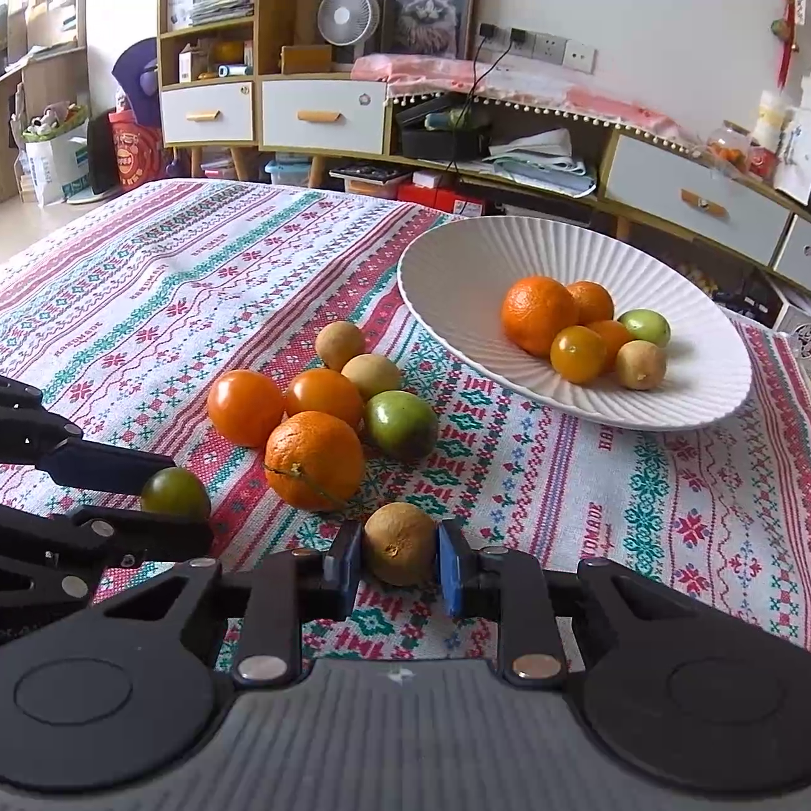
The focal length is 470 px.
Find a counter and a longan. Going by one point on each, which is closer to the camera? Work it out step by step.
Counter: at (152, 281), depth ≈ 28.9 cm
Longan: at (398, 543), depth ≈ 13.2 cm
Comparison: 13.2 < 28.9
Answer: longan
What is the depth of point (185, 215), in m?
0.377
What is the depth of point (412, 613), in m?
0.153
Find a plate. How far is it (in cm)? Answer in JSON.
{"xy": [682, 399], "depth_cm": 20.0}
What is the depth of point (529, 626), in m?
0.067
